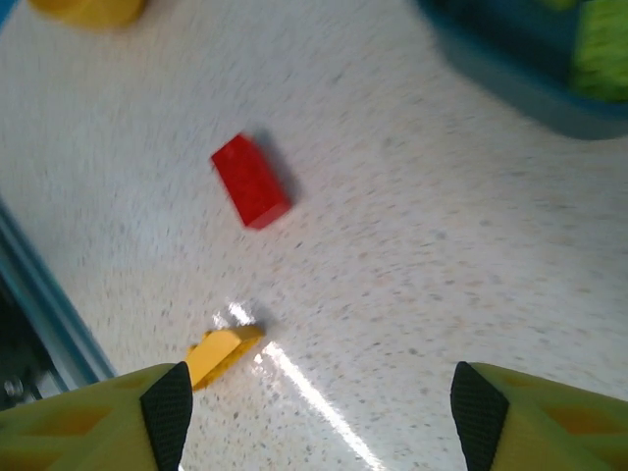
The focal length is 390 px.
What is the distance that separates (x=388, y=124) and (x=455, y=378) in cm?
20.3

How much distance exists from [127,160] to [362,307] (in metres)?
0.247

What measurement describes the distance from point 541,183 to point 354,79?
0.141 meters

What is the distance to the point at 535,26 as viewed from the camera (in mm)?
231

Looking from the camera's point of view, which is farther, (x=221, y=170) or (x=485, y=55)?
(x=221, y=170)

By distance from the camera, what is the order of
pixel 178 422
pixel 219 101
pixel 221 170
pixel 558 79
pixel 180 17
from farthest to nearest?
1. pixel 180 17
2. pixel 219 101
3. pixel 221 170
4. pixel 558 79
5. pixel 178 422

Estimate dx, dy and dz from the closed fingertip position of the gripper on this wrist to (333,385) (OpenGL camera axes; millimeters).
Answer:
(10, -62, -161)

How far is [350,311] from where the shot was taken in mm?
255

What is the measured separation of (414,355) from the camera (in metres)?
0.238

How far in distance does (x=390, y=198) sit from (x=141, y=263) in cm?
21.3

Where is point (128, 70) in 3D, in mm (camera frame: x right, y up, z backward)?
(-175, 158, -355)

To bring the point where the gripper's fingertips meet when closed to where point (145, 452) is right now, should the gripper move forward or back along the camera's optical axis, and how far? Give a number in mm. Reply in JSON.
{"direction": "back", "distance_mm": 22}

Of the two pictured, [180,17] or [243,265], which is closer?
[243,265]

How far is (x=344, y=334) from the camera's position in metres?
0.255

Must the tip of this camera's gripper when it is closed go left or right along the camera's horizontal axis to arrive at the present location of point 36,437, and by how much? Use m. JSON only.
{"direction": "left", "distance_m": 0.045}

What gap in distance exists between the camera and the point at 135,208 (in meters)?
0.332

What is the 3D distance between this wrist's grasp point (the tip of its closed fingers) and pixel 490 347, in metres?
0.167

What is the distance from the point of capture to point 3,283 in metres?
0.383

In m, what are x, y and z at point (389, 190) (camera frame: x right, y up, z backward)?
(0.049, 0.032, -0.255)

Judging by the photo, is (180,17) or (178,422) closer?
(178,422)

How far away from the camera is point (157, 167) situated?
32.8cm

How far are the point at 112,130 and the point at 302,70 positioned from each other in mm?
192

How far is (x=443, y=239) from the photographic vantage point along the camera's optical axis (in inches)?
9.43

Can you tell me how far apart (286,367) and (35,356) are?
0.250 metres

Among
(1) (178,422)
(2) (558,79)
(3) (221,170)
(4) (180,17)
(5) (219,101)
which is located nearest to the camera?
(1) (178,422)

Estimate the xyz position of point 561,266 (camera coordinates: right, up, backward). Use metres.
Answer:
(0.139, -0.015, -0.215)

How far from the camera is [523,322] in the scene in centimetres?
21.9
